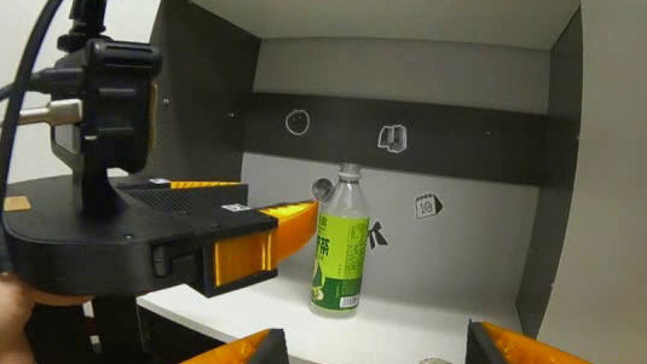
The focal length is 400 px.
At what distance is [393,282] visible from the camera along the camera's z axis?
57.5 cm

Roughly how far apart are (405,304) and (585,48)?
434mm

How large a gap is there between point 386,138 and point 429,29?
0.647ft

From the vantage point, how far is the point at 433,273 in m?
0.55

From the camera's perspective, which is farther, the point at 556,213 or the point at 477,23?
the point at 477,23

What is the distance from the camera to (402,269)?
0.57m

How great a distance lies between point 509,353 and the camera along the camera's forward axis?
11.1 cm

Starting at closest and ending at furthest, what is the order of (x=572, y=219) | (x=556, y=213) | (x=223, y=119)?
(x=572, y=219), (x=556, y=213), (x=223, y=119)

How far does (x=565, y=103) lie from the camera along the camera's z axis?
1.192ft

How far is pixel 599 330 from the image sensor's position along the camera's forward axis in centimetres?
16.0

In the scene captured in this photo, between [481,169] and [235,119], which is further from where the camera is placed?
[235,119]

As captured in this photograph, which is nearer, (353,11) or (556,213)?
(556,213)

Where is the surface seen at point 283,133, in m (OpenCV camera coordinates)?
(-0.067, -0.090, 0.635)

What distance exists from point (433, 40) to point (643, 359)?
0.56 metres

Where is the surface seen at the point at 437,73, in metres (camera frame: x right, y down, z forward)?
(0.170, -0.186, 0.543)

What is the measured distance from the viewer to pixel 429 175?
0.55 m

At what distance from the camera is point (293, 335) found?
40.1 cm

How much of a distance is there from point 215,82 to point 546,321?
0.56 metres

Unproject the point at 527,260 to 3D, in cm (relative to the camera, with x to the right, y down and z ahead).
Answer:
(29.0, 13.4, 49.0)

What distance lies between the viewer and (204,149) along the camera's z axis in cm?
57.3

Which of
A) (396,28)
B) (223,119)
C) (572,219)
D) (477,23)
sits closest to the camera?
(572,219)

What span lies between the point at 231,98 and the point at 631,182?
576 millimetres

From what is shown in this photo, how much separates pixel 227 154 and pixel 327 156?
0.17 metres
